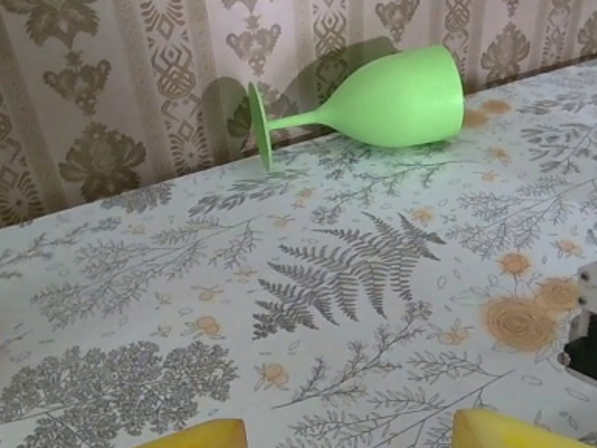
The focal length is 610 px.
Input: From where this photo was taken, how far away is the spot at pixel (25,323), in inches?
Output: 15.7in.
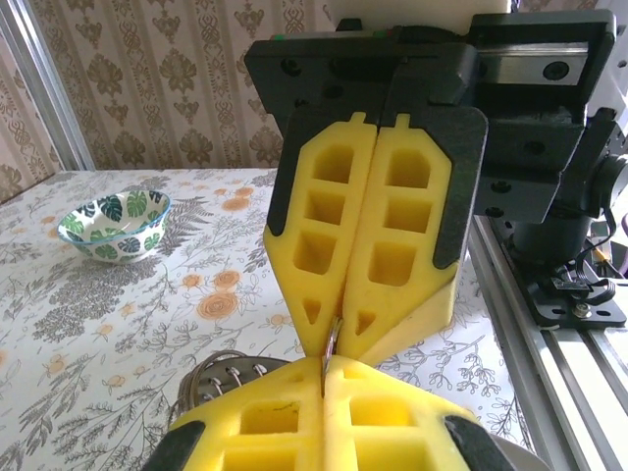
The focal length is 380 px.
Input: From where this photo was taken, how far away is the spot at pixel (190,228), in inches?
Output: 20.0in.
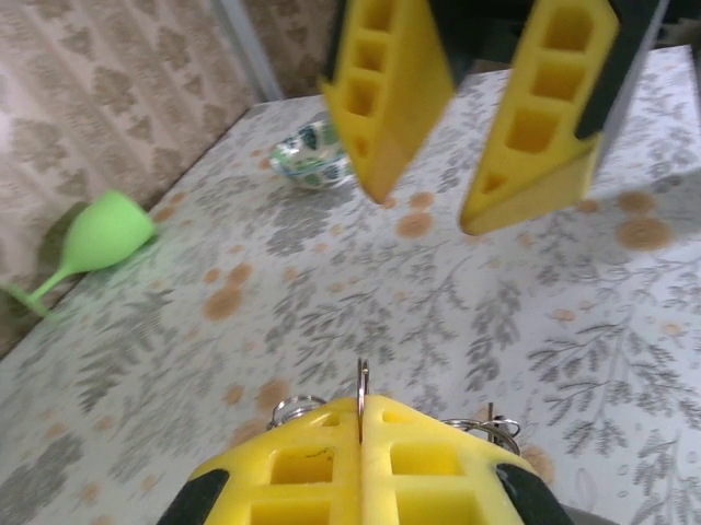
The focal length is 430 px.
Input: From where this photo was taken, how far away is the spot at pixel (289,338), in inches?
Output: 15.5in.
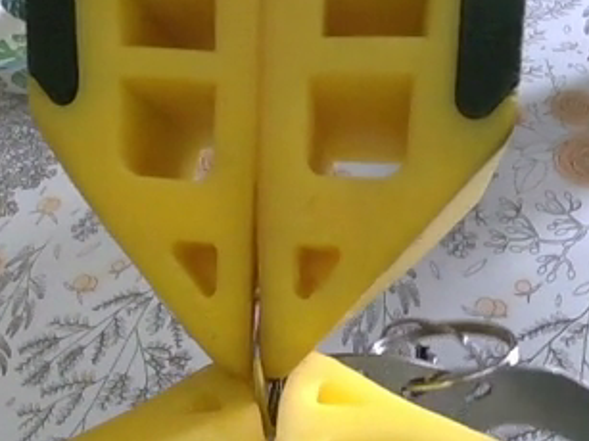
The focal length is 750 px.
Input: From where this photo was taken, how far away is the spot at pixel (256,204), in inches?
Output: 3.1in.
